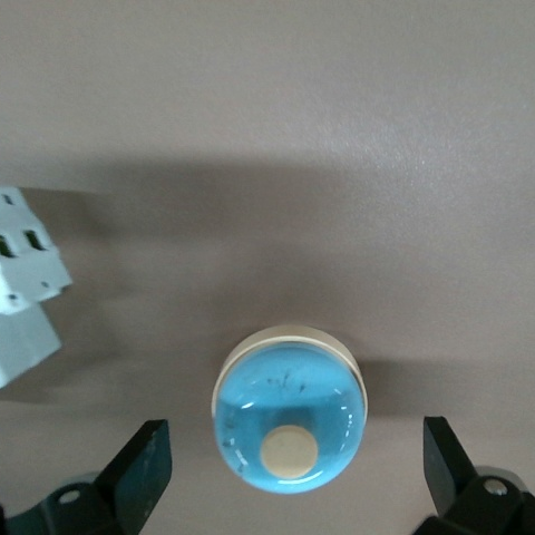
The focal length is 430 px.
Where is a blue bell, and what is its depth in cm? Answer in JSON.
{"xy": [289, 415], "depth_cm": 15.4}
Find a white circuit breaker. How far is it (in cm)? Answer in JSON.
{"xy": [5, 290], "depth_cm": 14.0}
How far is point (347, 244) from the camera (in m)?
0.18
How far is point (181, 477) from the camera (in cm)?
19.4
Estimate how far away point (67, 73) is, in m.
0.16
